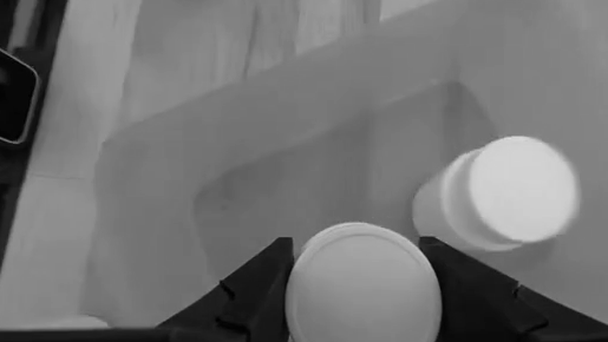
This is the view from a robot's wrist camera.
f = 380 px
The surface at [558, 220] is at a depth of 12.0 centimetres.
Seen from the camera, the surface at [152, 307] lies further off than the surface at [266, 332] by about 11.8 centimetres.
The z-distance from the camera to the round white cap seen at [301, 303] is 8.5 centimetres.
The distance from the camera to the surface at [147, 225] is 19.8 centimetres.
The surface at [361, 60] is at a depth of 21.2 centimetres.
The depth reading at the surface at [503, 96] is 20.3 centimetres.
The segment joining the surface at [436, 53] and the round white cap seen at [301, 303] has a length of 17.3 centimetres.
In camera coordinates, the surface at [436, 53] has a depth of 21.0 centimetres.
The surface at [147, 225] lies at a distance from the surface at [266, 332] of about 14.7 centimetres.
